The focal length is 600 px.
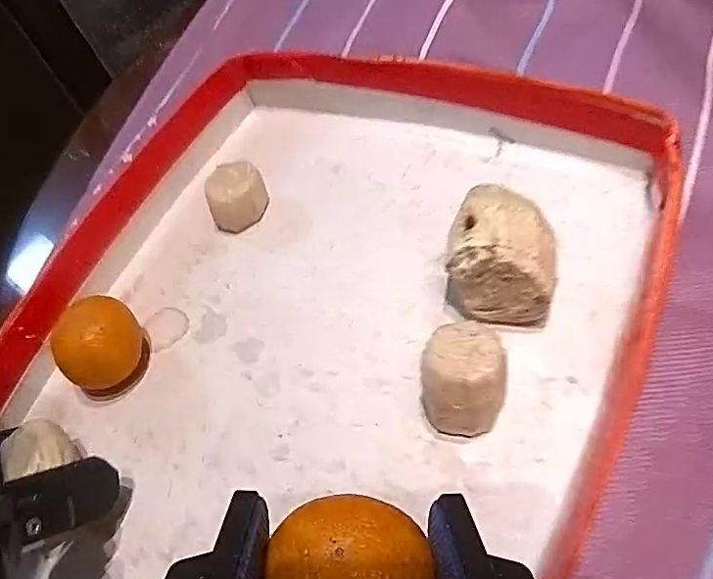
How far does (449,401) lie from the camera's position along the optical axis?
153 millimetres

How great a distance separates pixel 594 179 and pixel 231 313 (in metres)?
0.14

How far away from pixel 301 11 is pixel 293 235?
0.494 feet

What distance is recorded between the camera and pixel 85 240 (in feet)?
0.74

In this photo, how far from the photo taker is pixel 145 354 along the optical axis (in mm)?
212

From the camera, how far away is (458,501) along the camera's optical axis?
0.11 metres

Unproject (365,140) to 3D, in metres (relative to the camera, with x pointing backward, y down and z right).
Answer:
(-0.252, -0.064, 0.004)

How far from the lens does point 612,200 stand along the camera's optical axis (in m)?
0.20

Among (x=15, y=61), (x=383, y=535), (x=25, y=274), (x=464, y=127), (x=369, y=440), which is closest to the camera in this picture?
(x=383, y=535)

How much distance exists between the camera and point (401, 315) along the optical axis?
7.68 inches

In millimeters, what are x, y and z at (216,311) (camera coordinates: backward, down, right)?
(-215, 7, -51)

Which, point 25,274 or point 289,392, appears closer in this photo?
point 289,392

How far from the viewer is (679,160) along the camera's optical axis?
0.564ft

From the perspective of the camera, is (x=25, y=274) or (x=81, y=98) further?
(x=81, y=98)

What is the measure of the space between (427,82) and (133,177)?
5.05 inches

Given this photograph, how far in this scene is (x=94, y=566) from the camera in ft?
0.54

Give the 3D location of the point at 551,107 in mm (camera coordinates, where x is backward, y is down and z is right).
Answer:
(-212, -70, 73)

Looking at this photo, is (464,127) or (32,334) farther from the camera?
(464,127)

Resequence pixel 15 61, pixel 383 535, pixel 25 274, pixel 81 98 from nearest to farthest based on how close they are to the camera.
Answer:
pixel 383 535
pixel 25 274
pixel 81 98
pixel 15 61

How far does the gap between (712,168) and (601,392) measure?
0.354 feet

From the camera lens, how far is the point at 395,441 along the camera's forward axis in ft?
0.56

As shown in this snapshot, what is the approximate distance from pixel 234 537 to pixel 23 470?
0.347 ft

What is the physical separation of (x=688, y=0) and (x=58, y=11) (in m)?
0.58
